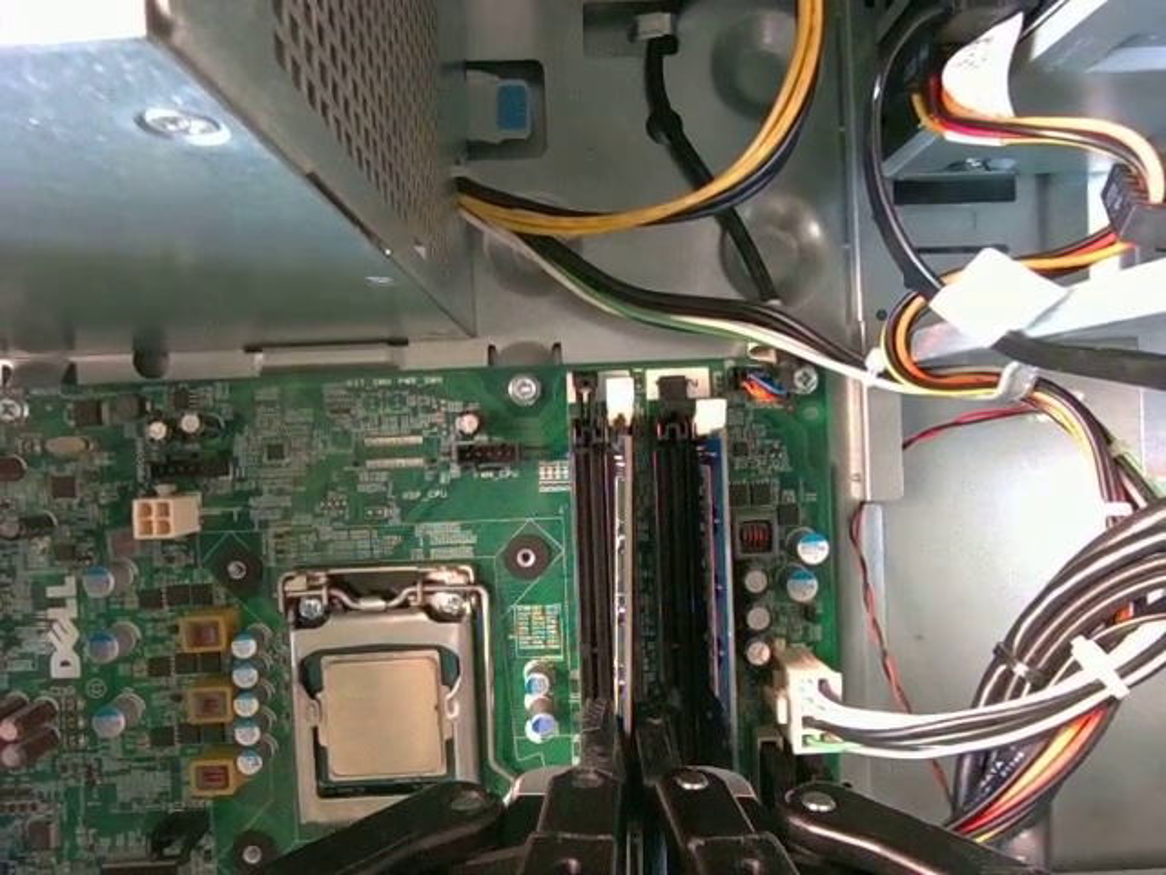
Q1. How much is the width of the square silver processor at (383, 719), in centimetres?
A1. roughly 3.1 cm

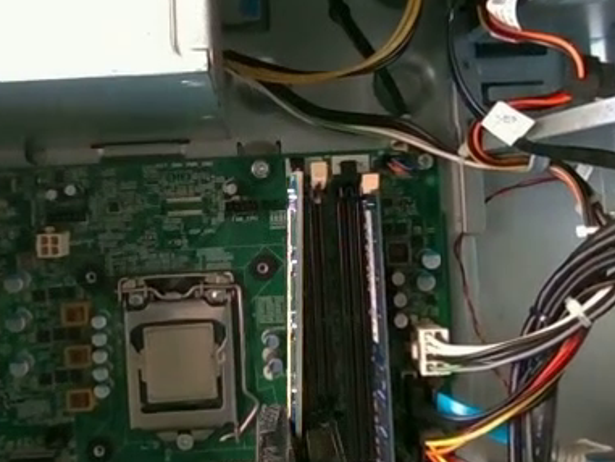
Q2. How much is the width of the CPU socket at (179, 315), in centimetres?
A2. roughly 4.8 cm

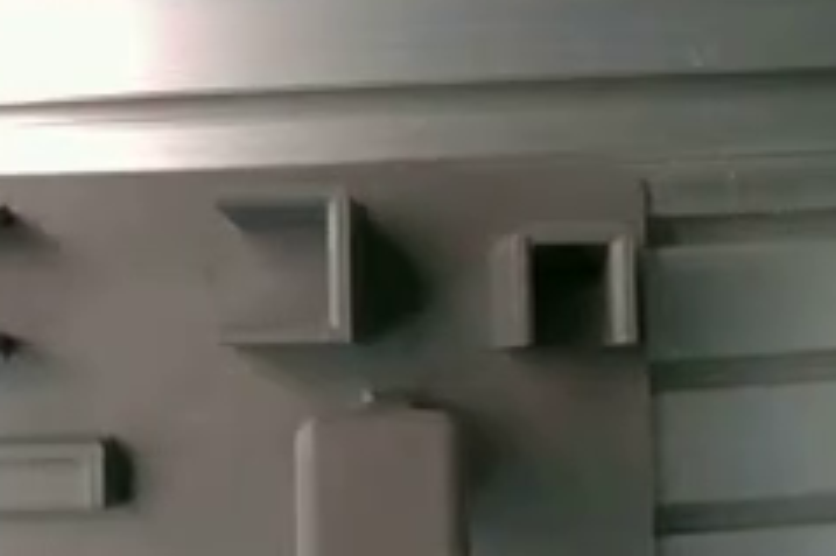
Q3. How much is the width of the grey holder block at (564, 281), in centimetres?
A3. roughly 3.6 cm

